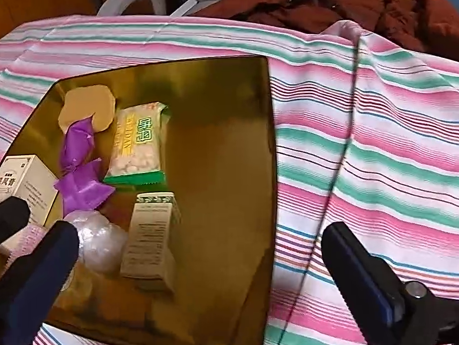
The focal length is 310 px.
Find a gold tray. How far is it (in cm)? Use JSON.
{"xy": [221, 133], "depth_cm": 31.5}
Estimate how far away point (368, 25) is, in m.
0.614
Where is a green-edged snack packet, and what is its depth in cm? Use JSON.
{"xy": [138, 148], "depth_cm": 29.3}
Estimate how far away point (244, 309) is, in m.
0.192
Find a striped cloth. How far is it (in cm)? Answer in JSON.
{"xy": [398, 144], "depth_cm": 25.9}
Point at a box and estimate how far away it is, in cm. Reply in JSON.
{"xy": [21, 175], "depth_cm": 25.5}
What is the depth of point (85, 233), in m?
0.210
